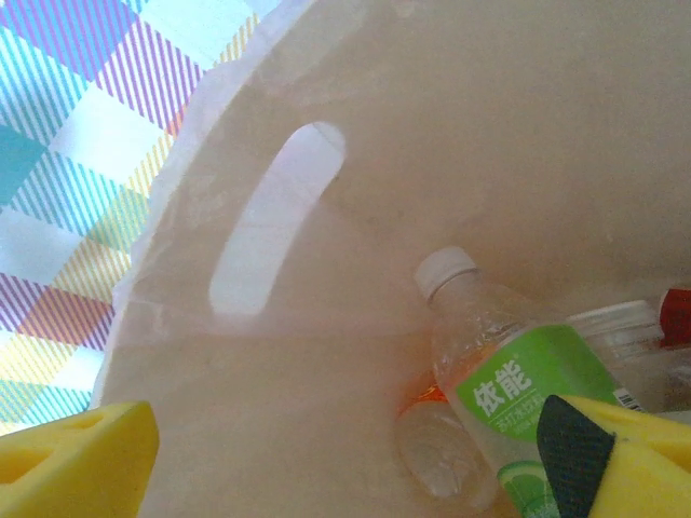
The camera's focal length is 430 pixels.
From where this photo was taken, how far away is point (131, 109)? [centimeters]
48 cm.
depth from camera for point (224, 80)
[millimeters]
142 mm.
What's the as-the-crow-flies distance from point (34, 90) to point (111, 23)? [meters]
0.11 m.
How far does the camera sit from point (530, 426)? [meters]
0.16 m.
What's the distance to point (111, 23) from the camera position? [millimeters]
430 mm.
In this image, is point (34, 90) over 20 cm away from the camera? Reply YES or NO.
YES.
